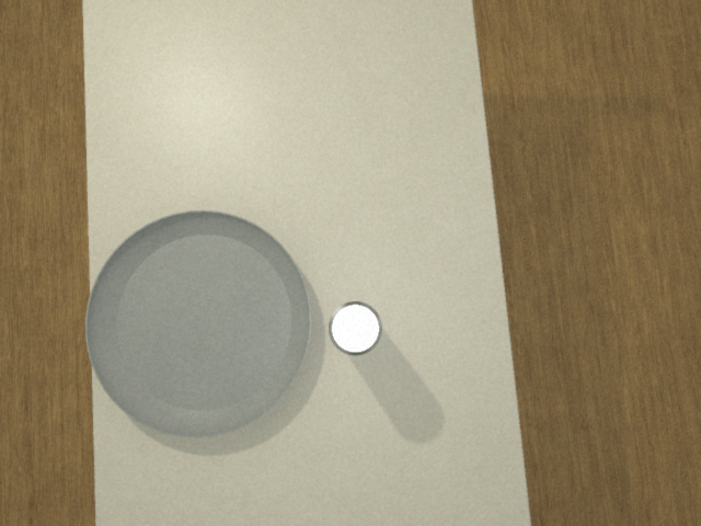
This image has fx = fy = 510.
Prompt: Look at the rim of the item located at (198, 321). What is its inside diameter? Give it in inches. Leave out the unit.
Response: 10.3

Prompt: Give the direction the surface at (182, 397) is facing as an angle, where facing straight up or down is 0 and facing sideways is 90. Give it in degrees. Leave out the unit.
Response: 0

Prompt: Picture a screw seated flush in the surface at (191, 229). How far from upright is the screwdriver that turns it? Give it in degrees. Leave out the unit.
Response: 35

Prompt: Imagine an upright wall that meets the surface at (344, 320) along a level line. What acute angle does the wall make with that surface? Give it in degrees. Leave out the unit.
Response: 90

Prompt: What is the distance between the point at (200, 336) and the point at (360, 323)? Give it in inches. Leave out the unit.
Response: 9.1

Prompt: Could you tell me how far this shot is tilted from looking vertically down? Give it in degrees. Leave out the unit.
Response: 6

